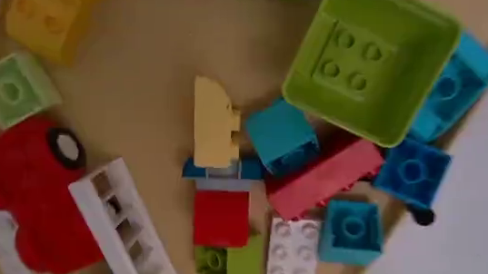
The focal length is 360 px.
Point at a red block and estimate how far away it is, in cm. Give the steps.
Location: (222, 217)
Edges: (222, 191), (222, 247)
Apparent size = 247 - 191 = 56 px
Actual size ≈ 3.3 cm
Distance = focal length * actual size / apparent size = 360 * 3.3 / 56 = 21.2 cm
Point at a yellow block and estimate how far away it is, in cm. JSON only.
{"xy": [56, 0], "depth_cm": 18.9}
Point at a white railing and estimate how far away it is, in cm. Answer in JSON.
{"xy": [124, 240], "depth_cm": 21.1}
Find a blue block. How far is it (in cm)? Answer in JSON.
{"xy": [413, 171], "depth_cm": 19.9}
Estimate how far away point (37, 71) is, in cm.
20.4
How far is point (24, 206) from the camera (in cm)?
21.3
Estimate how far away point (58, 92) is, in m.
0.216
